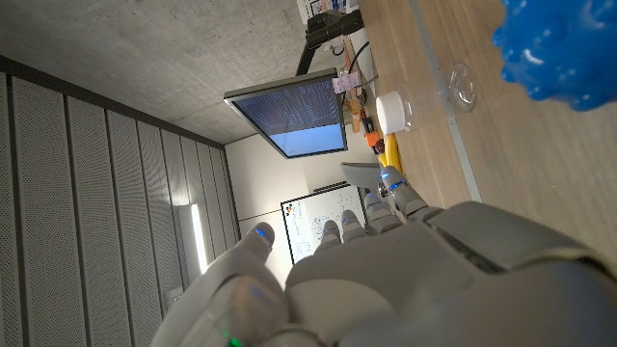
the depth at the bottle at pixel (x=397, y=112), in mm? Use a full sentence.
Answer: The distance from the camera to the bottle at pixel (x=397, y=112) is 203mm.
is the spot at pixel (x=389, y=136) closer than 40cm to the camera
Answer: Nope
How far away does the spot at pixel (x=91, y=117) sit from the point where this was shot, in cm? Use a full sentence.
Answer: In camera coordinates, the spot at pixel (x=91, y=117) has a depth of 126.3cm.
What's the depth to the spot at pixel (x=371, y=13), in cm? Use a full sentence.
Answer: The camera sees the spot at pixel (x=371, y=13) at a depth of 44.7cm.
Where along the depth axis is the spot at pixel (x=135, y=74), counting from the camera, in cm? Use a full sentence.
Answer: In camera coordinates, the spot at pixel (x=135, y=74) has a depth of 127.7cm.
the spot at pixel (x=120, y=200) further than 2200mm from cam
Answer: Nope
